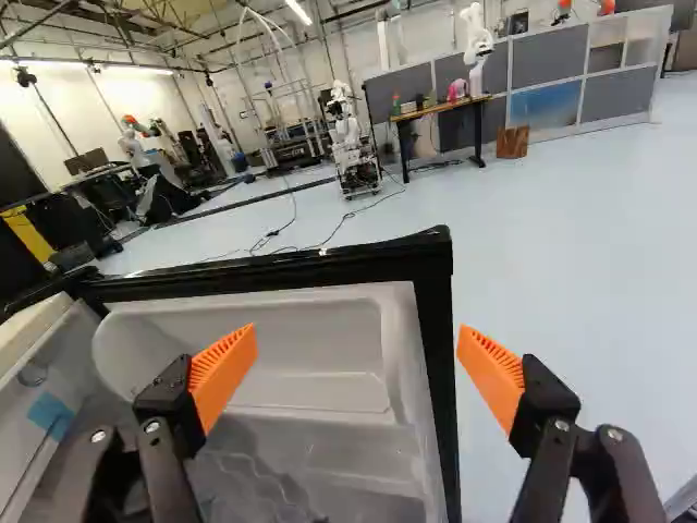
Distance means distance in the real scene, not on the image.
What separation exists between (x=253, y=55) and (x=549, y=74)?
21.284 ft

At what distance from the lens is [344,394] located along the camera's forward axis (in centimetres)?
28.8

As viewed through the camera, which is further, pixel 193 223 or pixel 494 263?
pixel 193 223

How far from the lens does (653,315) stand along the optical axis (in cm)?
102.6

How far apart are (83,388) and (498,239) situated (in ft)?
6.442

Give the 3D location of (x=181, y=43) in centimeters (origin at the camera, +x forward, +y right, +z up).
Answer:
(610.9, -432.1, 556.0)

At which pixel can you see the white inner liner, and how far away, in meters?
(317, 353), 0.291 meters

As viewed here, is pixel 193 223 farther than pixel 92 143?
No

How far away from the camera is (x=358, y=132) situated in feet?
9.019

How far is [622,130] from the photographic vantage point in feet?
10.163

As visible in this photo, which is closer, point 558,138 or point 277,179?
point 558,138

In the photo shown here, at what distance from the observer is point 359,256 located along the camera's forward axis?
0.229 metres

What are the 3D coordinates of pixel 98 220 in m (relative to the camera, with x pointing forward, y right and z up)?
(3.627, -3.719, 0.739)

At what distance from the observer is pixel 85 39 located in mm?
4805

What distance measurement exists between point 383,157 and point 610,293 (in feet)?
9.842

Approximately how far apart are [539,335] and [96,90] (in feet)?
28.692

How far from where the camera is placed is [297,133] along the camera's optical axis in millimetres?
6160

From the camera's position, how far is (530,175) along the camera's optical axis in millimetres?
2525
